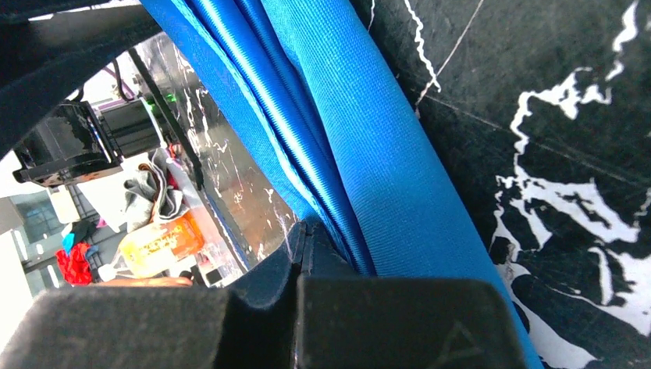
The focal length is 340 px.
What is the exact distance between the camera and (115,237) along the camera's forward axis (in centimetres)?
211.6

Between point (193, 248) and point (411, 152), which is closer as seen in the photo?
point (411, 152)

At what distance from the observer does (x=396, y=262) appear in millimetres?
84

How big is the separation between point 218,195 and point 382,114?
0.31 metres

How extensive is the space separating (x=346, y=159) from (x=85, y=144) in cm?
37.3

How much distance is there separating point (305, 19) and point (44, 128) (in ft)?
1.22

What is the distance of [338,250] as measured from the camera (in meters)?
0.11

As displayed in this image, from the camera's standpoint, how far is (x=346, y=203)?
10.4 centimetres

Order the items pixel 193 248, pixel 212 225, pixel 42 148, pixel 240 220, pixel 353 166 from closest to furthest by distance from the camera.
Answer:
pixel 353 166
pixel 240 220
pixel 42 148
pixel 212 225
pixel 193 248

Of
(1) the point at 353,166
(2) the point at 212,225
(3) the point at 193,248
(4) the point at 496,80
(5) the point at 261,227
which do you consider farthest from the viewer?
(3) the point at 193,248

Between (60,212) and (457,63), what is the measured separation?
8.945 ft

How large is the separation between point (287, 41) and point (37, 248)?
2910 millimetres

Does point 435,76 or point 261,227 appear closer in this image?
point 435,76

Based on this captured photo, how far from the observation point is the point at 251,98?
111 millimetres

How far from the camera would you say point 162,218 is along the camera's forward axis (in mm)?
663

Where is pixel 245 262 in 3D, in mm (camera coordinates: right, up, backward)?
(-91, -88, -384)

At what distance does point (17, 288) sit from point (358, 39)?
9.626 ft

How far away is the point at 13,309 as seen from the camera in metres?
2.07

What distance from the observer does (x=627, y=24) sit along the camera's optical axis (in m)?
0.04

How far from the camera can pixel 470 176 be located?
0.08 metres

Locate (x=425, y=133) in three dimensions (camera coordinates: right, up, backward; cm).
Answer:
(2.4, 1.2, -8.2)

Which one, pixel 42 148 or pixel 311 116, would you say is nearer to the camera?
pixel 311 116

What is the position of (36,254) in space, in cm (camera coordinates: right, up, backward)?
(-192.9, -46.6, -221.9)
